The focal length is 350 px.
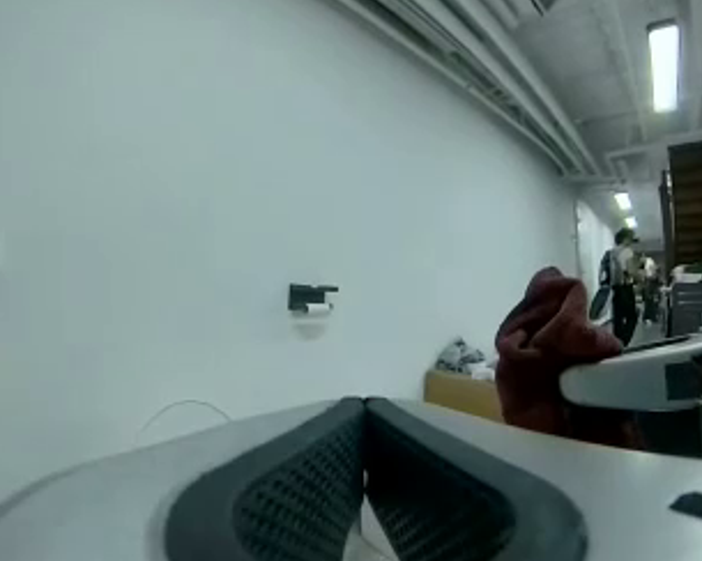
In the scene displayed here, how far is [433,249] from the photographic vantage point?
6.451 feet

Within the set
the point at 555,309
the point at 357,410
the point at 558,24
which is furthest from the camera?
the point at 558,24

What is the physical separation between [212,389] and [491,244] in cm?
210.4

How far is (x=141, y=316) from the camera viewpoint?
97.5 cm

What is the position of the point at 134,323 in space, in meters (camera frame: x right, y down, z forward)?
(-0.645, 0.141, 0.961)

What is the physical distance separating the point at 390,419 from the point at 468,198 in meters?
2.34

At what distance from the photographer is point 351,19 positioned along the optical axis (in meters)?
1.49

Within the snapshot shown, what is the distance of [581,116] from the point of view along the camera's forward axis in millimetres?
2905

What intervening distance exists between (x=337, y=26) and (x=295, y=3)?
247 mm

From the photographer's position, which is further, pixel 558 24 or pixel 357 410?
pixel 558 24

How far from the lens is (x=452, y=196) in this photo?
2.10 metres

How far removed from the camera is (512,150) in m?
2.80

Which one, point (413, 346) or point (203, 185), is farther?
point (413, 346)

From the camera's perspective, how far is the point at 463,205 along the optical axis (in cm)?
219.5

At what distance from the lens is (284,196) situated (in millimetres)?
1295

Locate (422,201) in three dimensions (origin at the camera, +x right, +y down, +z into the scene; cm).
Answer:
(40.1, -44.2, 188.8)

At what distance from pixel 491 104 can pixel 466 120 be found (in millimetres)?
305

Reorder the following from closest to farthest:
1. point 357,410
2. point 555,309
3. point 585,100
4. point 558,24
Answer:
point 357,410
point 555,309
point 558,24
point 585,100

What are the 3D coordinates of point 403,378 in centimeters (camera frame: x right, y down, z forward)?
(27.3, 51.5, 180.3)

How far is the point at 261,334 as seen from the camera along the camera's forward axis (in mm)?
1256

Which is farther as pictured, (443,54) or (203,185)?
(443,54)

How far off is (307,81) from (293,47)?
0.17 metres

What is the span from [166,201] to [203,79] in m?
0.46
